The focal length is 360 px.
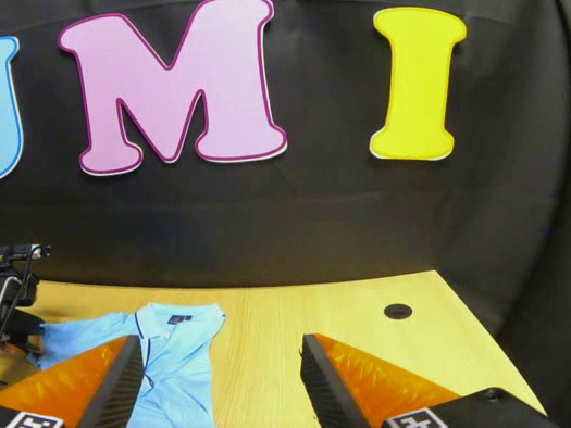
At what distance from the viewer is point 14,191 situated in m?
0.530

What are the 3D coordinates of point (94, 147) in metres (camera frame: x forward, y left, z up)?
(0.510, 0.318, 0.125)

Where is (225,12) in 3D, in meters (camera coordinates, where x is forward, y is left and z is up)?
(0.446, 0.078, 0.349)

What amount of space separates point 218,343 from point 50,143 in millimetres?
488

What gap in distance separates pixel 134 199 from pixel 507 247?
82.3 centimetres

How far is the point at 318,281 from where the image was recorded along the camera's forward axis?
28.86 inches

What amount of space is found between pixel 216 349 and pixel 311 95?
48.4cm

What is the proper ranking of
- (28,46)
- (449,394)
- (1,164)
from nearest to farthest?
(449,394) → (28,46) → (1,164)

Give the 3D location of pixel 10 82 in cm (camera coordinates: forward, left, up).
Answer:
(42.4, 47.0, 25.9)

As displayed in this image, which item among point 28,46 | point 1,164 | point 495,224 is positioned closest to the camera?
point 28,46

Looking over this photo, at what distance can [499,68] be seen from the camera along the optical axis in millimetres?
525

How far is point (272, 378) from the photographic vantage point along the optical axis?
446 millimetres

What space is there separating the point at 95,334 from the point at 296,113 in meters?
0.568

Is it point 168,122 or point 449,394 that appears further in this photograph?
point 168,122

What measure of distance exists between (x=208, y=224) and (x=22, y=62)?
1.580 ft

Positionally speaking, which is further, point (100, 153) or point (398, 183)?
point (398, 183)

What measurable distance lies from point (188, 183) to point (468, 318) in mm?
557

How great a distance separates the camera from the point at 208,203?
59.7 cm

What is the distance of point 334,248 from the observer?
26.81 inches

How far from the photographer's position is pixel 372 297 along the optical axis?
64.0 cm

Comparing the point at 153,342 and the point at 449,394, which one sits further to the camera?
the point at 153,342

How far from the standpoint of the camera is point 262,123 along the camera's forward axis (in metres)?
0.537

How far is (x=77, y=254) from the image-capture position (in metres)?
0.641
